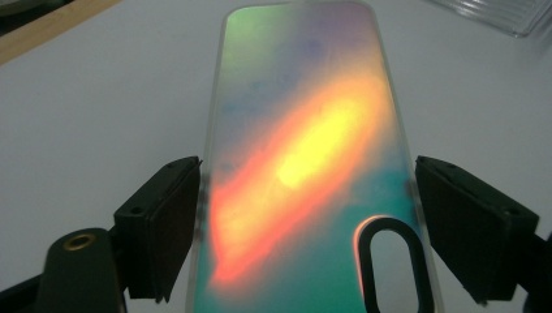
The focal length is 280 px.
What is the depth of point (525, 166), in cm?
18.2
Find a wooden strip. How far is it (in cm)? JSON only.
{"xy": [29, 35], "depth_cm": 32.9}
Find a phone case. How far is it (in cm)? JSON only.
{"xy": [309, 187], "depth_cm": 8.4}
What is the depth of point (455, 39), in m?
0.245
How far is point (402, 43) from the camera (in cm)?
24.8
